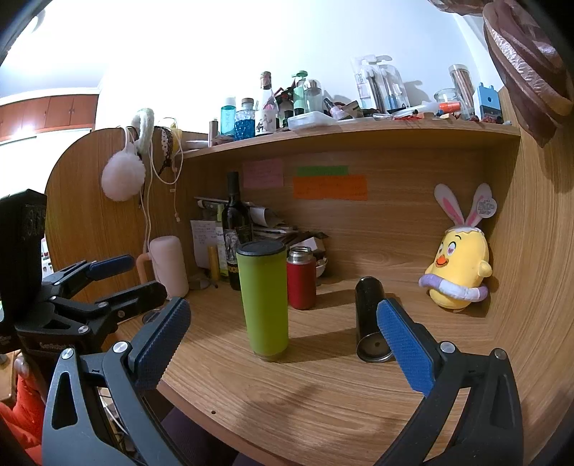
Guess how far the red flask is from the lens. [centimetres] A rough figure will do.
=> 44
What distance is the point at (289, 221) from the camera at in centimetres? A rough figure will do.
=> 66
